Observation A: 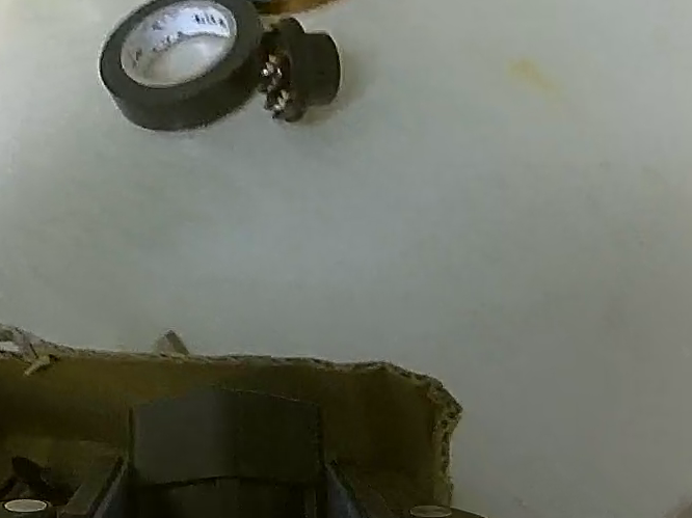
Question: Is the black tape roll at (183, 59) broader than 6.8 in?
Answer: no

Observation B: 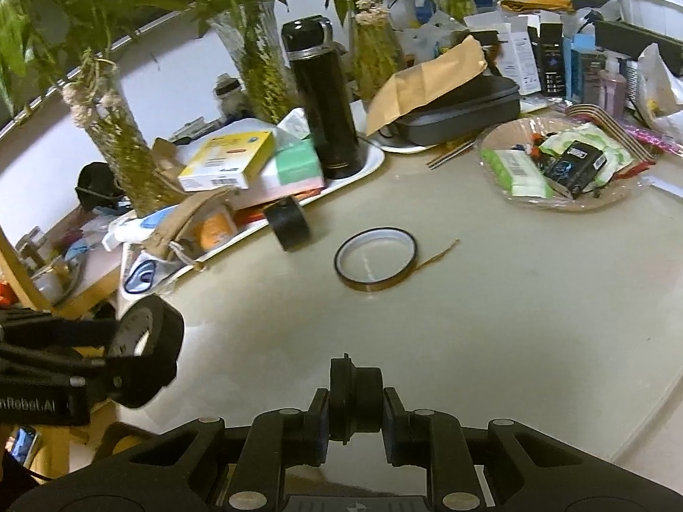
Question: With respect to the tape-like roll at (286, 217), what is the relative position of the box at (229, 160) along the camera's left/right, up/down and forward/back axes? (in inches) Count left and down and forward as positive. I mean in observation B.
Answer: [+3.5, -3.8, +1.6]

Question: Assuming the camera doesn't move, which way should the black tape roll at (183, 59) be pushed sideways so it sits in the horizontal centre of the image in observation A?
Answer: right

